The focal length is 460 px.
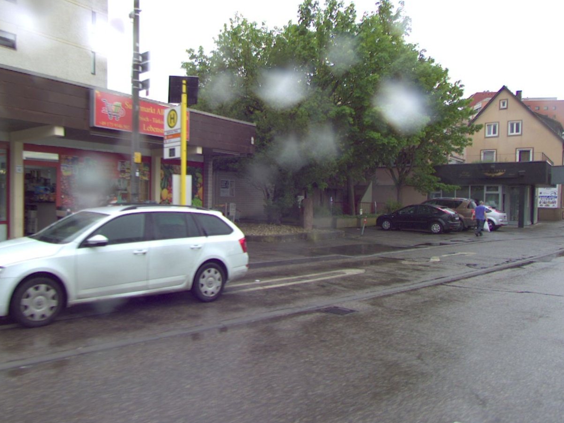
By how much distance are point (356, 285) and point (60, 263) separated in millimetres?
5774

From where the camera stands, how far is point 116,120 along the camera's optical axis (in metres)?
11.6

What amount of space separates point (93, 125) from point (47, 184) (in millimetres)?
6593

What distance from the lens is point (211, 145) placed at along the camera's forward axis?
598 inches

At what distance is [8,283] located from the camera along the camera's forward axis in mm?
5064

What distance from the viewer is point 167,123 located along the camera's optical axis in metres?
11.0

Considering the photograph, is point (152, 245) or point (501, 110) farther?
point (501, 110)

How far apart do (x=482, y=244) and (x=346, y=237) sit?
5.50m

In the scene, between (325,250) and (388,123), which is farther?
(388,123)

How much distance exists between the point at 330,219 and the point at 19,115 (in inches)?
724

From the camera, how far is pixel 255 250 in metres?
13.3

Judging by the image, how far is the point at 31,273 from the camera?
5.35m

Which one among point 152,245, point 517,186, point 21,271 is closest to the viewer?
point 21,271

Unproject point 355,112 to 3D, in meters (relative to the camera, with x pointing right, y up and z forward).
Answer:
(3.80, 5.08, 25.53)

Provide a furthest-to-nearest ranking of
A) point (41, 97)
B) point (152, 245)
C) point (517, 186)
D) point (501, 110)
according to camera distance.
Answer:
point (501, 110) → point (517, 186) → point (41, 97) → point (152, 245)

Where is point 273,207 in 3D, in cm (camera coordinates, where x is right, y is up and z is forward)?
(-40, 14, 1870)

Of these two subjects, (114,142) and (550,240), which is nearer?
(114,142)

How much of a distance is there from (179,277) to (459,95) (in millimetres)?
30259

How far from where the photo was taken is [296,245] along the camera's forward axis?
50.7 ft

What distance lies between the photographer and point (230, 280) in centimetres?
762

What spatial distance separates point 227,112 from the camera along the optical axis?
59.3 feet

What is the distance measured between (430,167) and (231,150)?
2257cm

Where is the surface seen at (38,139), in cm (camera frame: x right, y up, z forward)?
(-681, 194, 1218)
